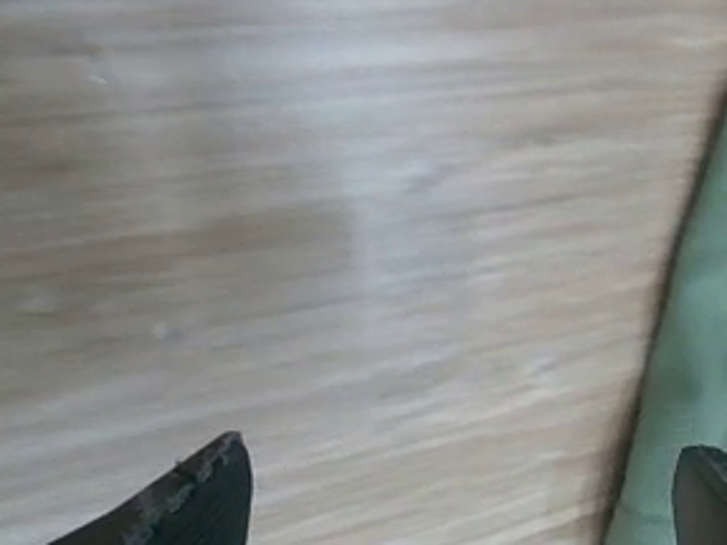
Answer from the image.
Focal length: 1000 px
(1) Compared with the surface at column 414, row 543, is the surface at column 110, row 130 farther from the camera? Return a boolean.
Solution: False
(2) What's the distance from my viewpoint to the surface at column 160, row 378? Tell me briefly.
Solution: I'd estimate 6.9 inches.
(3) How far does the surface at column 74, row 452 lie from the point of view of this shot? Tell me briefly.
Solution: The surface at column 74, row 452 sits about 6.8 inches away.
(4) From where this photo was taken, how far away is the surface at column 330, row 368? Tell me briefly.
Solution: Somewhere near 7.4 inches.
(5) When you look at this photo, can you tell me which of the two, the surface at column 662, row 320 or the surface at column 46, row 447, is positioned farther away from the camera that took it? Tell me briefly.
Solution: The surface at column 662, row 320, it's more distant.
